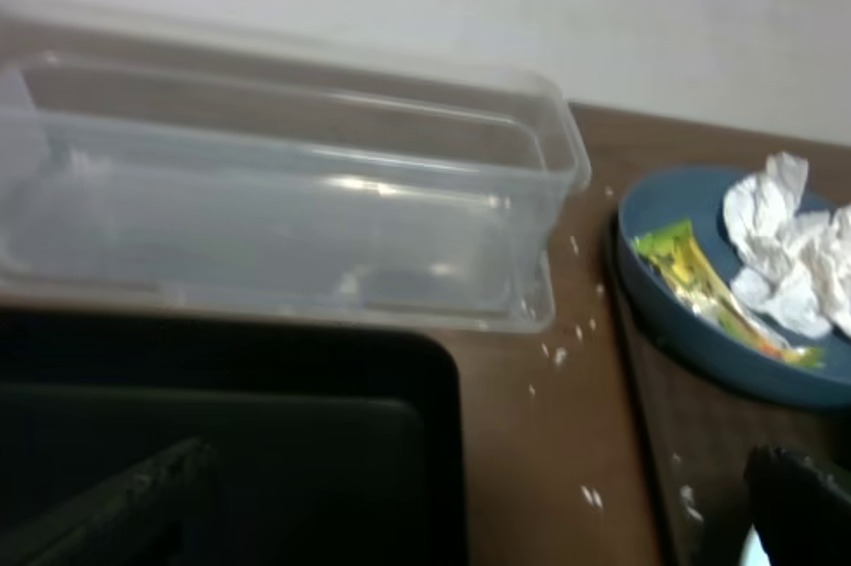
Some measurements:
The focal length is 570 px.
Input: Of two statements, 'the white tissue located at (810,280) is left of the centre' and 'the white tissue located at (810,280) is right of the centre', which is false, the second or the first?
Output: the first
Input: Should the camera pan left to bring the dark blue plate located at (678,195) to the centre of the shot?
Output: no
